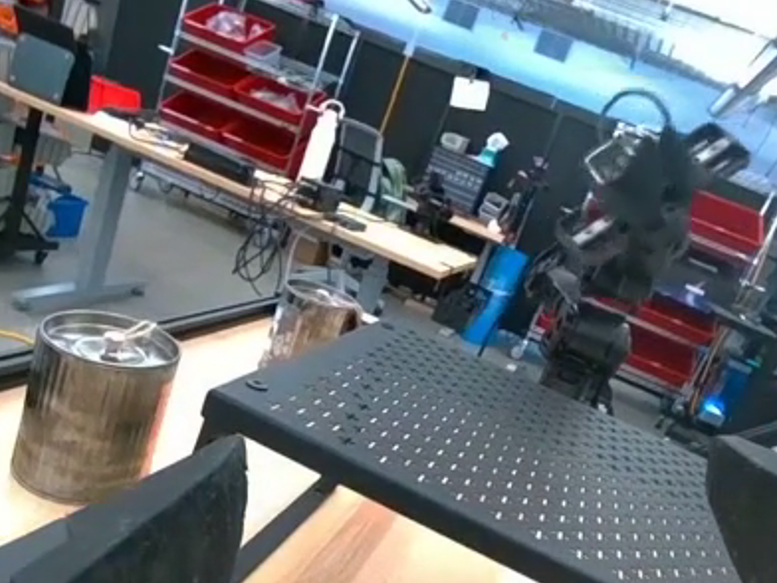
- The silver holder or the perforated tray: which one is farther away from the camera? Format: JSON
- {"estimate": "silver holder"}
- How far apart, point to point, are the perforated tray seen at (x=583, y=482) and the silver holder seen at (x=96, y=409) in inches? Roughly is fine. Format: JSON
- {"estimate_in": 10}
